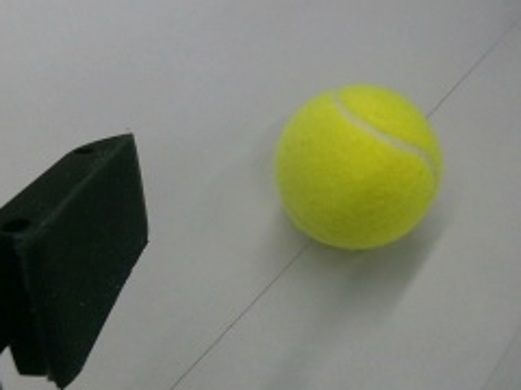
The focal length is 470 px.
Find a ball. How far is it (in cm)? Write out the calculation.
Pixel: (359, 167)
Opposite edges: (281, 191), (437, 144)
Span in pixels = sqrt((437 - 281)^2 + (191 - 144)^2) = 163 px
Actual span: about 6.1 cm
Depth = focal length * actual span / span in pixels = 470 * 6.1 / 163 = 17.6 cm
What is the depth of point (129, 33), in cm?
28.0
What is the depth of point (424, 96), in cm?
26.2
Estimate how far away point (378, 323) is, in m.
0.194
